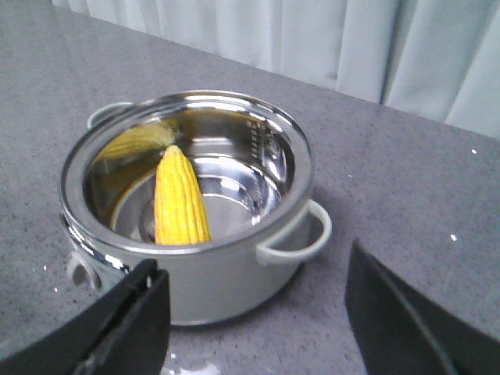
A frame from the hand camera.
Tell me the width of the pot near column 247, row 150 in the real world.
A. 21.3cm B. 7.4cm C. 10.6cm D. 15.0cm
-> A.
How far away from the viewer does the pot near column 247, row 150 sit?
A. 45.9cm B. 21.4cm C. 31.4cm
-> A.
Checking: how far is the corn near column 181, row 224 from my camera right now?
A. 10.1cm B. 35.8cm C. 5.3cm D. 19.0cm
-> B.
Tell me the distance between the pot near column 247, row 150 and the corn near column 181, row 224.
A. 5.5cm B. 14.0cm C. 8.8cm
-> B.
